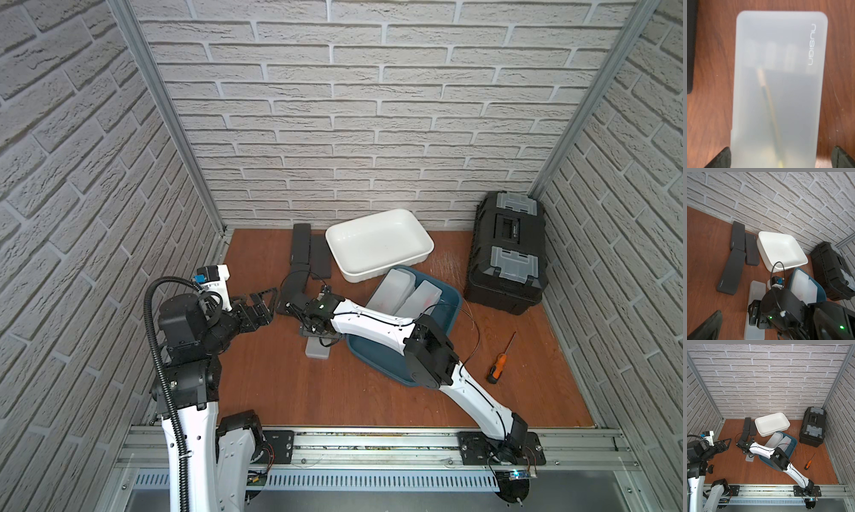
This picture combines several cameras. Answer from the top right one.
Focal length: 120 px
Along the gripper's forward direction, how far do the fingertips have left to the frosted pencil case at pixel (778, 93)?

~33mm

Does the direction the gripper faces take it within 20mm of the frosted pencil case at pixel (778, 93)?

no

